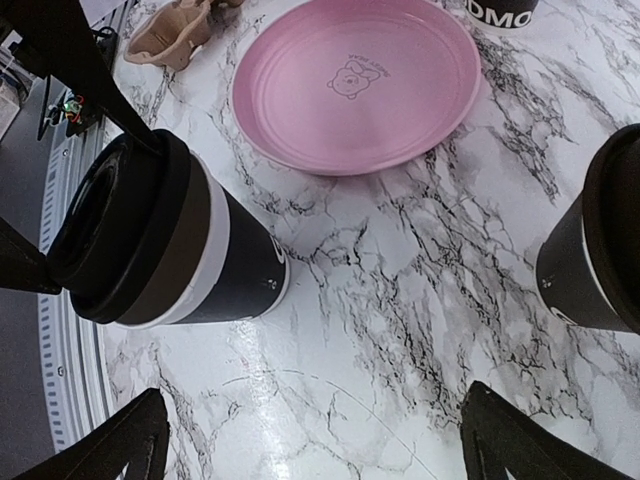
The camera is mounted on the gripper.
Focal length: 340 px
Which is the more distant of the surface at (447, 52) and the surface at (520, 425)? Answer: My answer is the surface at (447, 52).
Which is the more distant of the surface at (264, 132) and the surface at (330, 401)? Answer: My answer is the surface at (264, 132).
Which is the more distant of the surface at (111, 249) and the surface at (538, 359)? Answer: My answer is the surface at (538, 359).
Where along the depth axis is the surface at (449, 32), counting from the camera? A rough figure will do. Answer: About 230 mm.
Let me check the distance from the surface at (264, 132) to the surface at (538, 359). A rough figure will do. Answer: Estimated: 255 mm.
